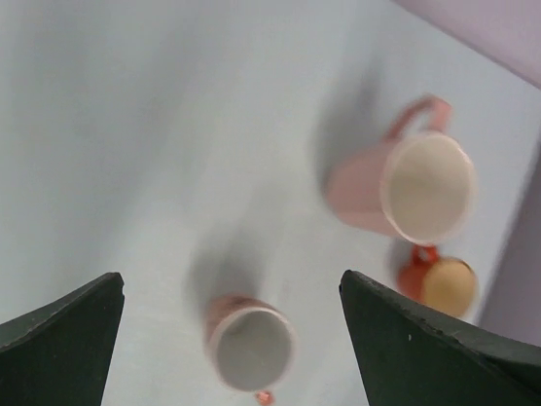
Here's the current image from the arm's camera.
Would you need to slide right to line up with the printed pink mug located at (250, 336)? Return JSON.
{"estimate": true}
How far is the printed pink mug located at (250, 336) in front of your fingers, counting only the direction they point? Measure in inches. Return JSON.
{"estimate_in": 2.6}
